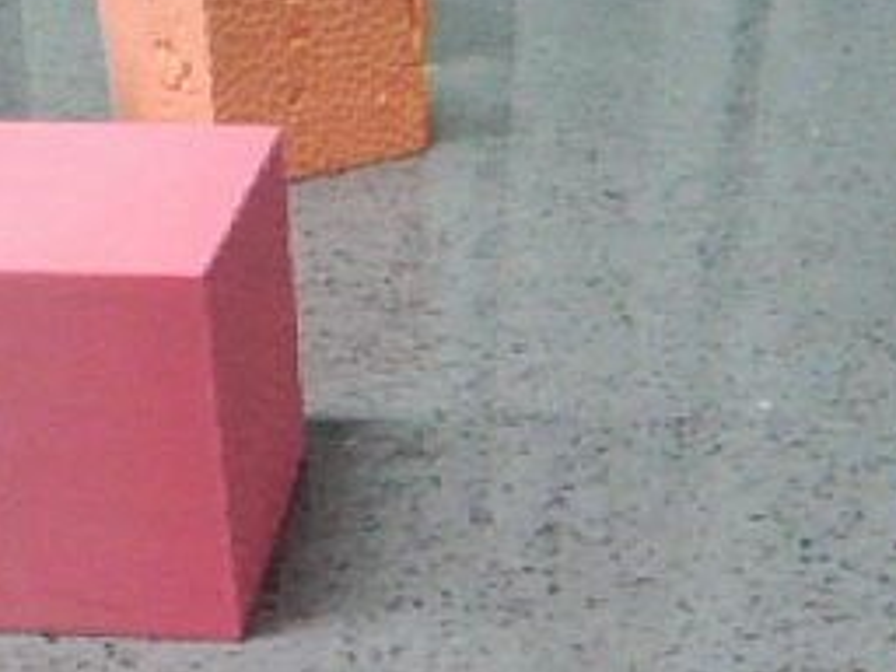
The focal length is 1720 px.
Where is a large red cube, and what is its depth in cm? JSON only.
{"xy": [33, 316], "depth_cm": 23.4}
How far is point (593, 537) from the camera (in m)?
0.282
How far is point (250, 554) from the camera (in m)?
0.264
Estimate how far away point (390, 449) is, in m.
0.310
